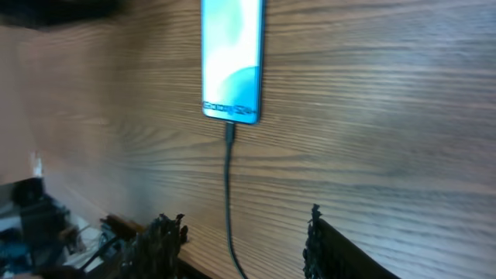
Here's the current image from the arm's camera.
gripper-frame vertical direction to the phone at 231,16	Up.
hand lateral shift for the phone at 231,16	Left by 0.015 m.
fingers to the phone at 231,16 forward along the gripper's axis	0.197 m.
